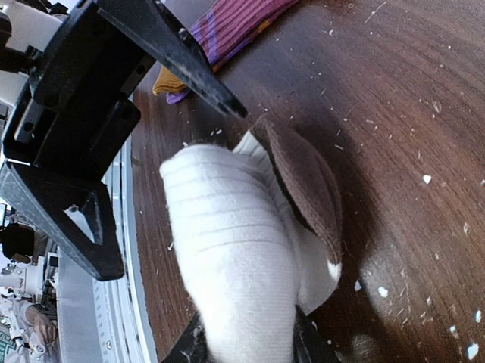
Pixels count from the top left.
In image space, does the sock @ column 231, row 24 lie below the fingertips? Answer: No.
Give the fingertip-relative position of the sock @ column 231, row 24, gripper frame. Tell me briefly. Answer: Move 1.3 centimeters to the left, 12.8 centimeters up and 14.6 centimeters forward.
